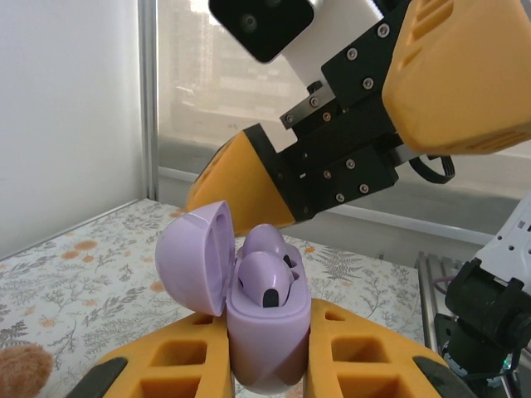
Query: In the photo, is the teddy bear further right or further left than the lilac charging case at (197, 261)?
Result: left
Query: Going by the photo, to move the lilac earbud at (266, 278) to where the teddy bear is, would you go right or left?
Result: left
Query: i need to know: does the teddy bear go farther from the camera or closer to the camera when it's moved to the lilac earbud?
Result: closer
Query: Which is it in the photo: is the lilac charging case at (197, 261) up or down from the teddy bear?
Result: up
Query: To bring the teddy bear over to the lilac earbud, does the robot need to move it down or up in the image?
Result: up
